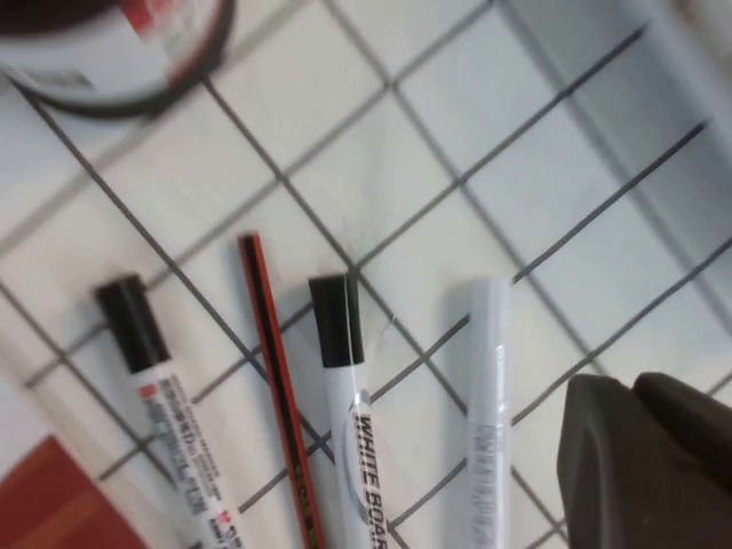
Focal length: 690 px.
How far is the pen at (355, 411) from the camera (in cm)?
23.0
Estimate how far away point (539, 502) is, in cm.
25.0
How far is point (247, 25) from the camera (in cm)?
22.7
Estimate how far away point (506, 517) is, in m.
0.248
